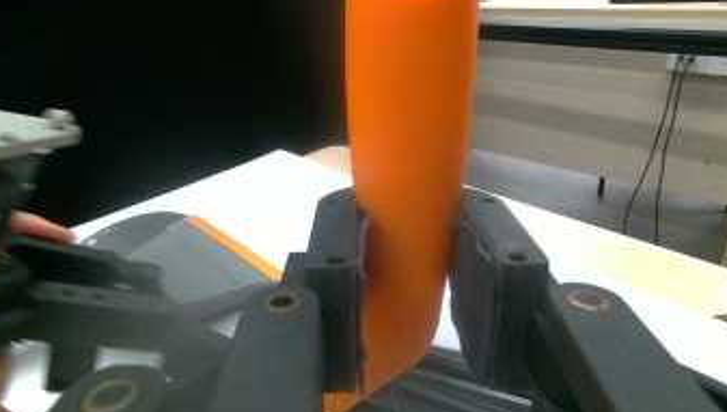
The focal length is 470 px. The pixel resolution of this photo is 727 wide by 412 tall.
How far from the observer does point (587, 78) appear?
1.315 meters

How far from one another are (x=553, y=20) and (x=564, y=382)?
115.0 cm

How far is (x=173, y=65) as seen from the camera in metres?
0.864

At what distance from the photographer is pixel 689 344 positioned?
0.302 metres

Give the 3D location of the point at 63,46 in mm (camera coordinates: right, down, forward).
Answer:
(-479, -255, 740)

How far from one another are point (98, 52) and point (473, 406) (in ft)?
2.645

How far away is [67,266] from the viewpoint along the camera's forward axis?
17.9cm

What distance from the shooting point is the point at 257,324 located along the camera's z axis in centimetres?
6.4

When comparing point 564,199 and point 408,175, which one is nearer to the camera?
point 408,175

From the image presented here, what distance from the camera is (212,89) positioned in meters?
0.925

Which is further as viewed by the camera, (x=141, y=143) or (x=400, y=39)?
(x=141, y=143)

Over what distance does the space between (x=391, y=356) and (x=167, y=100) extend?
878 mm

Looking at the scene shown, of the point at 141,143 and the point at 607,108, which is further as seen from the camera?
the point at 607,108

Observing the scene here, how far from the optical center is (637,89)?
48.99 inches

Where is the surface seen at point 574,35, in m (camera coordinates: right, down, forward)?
(0.454, -0.367, 0.998)

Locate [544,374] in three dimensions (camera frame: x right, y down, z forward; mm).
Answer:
(27, 25, 70)

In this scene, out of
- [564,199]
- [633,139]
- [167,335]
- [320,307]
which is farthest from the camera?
[564,199]

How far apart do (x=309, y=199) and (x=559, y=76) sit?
3.661 feet

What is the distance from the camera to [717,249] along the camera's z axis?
138.9 cm

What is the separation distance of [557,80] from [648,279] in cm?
112.4

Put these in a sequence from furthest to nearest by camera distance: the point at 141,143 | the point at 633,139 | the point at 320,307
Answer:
the point at 633,139 > the point at 141,143 > the point at 320,307

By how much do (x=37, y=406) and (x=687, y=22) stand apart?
1.115 meters

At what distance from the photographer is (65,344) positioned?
6.49 inches
